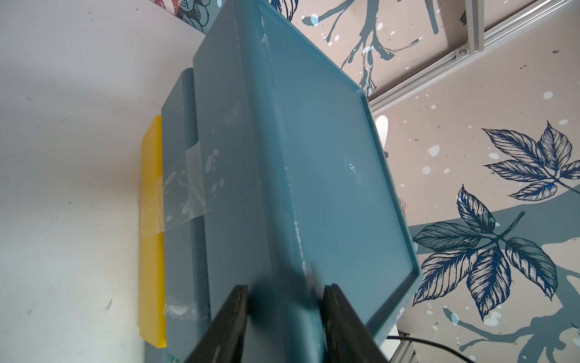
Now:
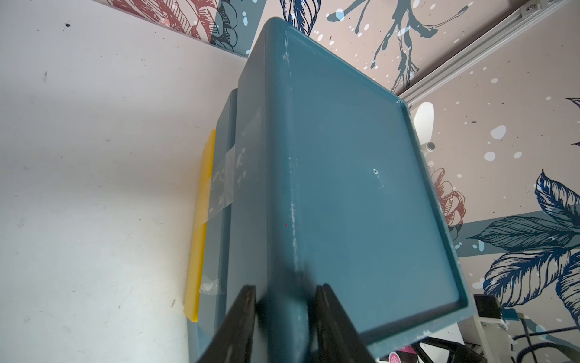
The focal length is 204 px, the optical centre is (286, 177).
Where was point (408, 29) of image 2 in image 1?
[371, 48]
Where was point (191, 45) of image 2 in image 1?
[148, 11]
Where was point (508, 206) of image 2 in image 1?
[437, 213]
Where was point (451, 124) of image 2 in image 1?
[399, 140]
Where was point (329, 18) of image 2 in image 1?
[304, 21]
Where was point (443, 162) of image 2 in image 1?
[390, 172]
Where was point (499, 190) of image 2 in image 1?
[431, 200]
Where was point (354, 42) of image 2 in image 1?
[324, 50]
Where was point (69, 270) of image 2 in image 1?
out of view
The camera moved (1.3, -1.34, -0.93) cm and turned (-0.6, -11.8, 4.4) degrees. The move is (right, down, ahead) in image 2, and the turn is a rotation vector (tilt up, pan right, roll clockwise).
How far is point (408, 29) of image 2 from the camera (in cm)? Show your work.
Same point in image 1: (371, 48)
Lens distortion: small, but non-square pixels can throw off triangulation
Estimated depth ≈ 54.4 cm
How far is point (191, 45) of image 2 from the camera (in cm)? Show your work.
Same point in image 1: (148, 11)
Lens distortion: small, but non-square pixels can throw off triangulation
Estimated depth ≈ 38.7 cm
